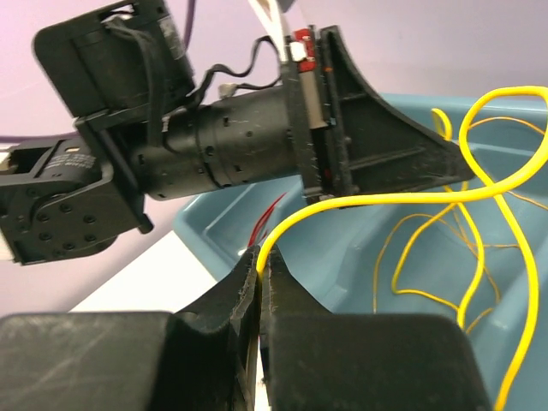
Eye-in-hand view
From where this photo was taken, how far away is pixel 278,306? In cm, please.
8.0 cm
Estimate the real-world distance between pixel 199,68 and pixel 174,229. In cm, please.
28.5 cm
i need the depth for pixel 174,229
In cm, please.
44.2 cm
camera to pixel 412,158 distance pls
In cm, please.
20.1 cm
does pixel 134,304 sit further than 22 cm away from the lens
Yes
